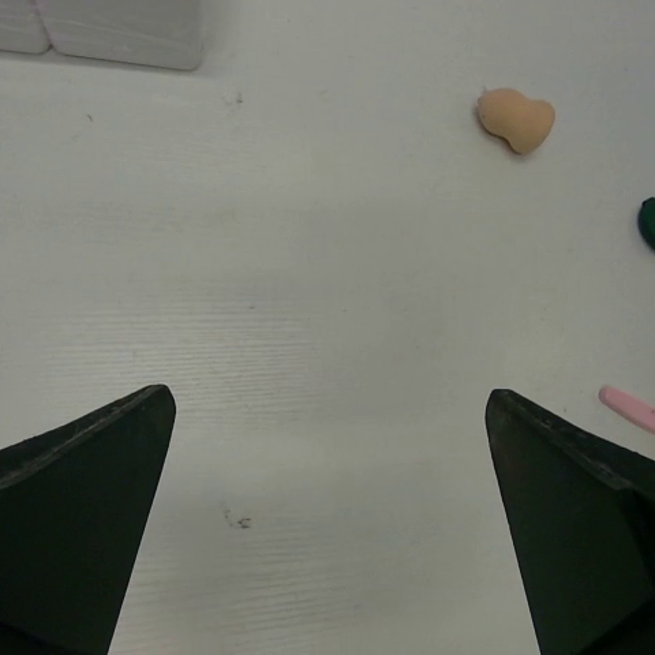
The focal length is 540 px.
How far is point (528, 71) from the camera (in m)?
0.425
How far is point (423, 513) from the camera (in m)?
0.339
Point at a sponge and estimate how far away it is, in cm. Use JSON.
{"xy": [516, 120], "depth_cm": 37.9}
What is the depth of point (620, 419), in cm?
38.8
